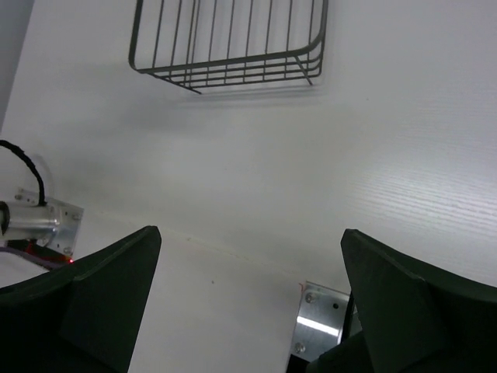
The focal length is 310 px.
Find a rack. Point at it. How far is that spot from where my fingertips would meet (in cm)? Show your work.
Where the fingertips would meet: pixel (248, 234), depth ≈ 14.9 cm
Rack: pixel (199, 46), depth ≈ 48.1 cm
Ahead = object depth - fingertip depth = 48.1 - 14.9 = 33.2 cm
Right of the fingertips ≈ -8.4 cm
Down from the fingertips ≈ -24.9 cm
Straight-line distance = √(ahead² + right² + down²) = √(33.2² + (-8.4)² + (-24.9)²) = 42.3 cm
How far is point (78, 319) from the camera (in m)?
0.08
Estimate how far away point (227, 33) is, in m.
0.46
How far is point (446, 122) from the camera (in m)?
0.33
